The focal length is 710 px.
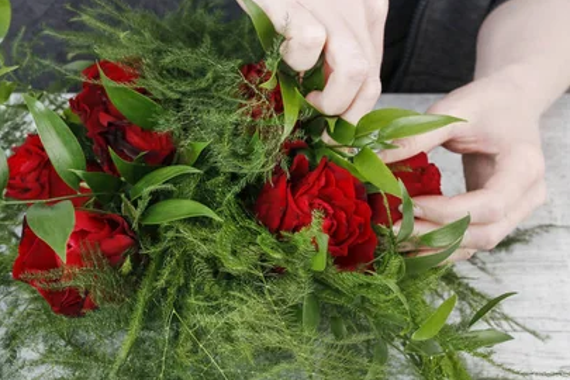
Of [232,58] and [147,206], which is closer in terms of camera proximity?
[147,206]

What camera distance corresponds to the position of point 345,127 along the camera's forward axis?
1.35 ft

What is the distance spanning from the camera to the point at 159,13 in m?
0.80

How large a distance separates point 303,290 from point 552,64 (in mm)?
396

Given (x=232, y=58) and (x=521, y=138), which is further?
(x=521, y=138)

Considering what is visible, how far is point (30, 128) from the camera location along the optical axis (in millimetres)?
528

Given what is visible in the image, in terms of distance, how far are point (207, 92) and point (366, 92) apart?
97 millimetres

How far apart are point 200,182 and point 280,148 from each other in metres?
0.05

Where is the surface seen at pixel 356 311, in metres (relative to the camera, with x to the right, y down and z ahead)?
(0.04, 0.07, 0.41)

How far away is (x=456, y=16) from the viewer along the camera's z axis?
0.82 metres

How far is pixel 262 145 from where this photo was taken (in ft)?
1.23

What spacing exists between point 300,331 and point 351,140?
112 mm

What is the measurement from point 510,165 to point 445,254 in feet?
0.63

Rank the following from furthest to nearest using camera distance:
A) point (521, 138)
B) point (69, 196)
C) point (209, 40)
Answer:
point (521, 138) > point (209, 40) > point (69, 196)

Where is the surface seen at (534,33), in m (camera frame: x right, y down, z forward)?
(0.23, -0.15, 0.68)

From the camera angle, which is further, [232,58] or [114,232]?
[232,58]

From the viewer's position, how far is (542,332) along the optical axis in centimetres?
58

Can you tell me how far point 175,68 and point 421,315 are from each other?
203 millimetres

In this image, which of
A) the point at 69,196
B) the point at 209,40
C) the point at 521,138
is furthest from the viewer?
the point at 521,138

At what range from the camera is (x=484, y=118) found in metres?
0.56

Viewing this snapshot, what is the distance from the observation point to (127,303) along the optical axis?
15.5 inches

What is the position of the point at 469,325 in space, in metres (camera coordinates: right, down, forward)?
(0.11, 0.08, 0.42)

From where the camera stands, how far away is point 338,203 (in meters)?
0.37
